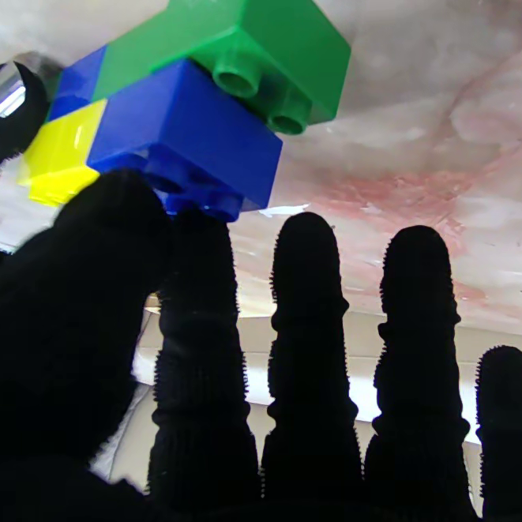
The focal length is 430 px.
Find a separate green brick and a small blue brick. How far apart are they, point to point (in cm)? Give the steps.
Separate green brick: at (271, 48), depth: about 8.8 cm
Small blue brick: at (179, 133), depth: about 9.0 cm
Difference across the image: about 2.5 cm
Depth difference = 9.0 - 8.8 = 0.2 cm
Total distance = sqrt(difference across the image^2 + depth difference^2) = sqrt(2.5^2 + 0.2^2) = 2.5 cm
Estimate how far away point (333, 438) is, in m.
0.119
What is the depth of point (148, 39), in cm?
10.6
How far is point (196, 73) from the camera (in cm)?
9.2
